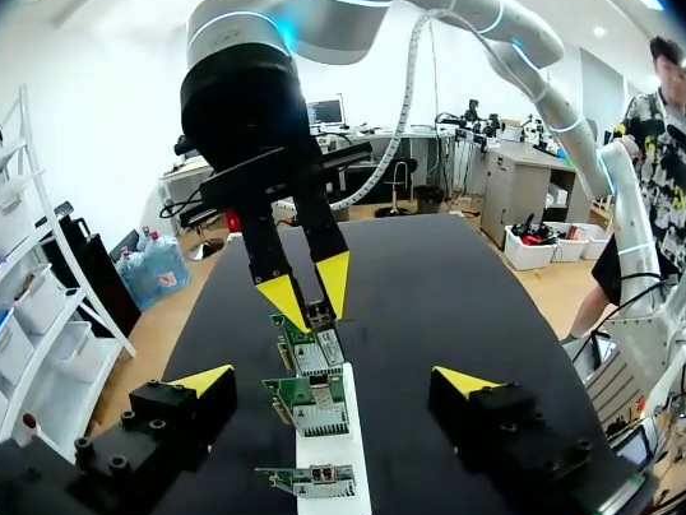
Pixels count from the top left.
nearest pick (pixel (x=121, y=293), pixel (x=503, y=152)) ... pixel (x=121, y=293)
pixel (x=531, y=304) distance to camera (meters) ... 0.42
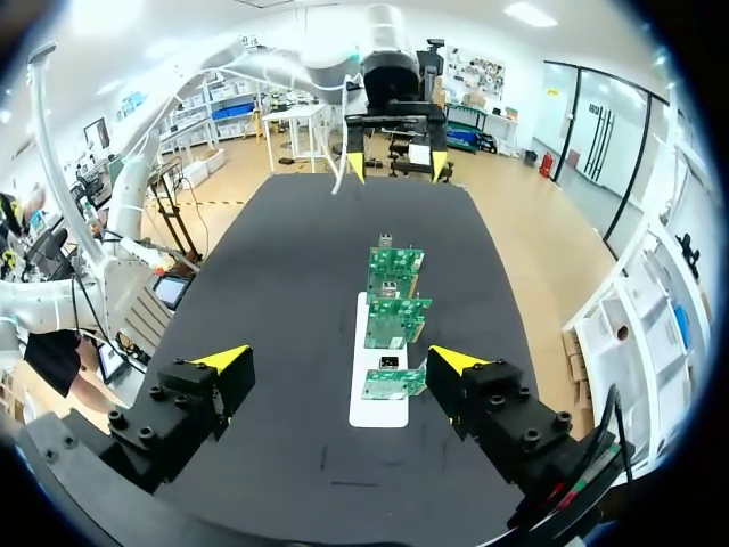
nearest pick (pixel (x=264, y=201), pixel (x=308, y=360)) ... pixel (x=308, y=360)
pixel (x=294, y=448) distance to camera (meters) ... 0.24
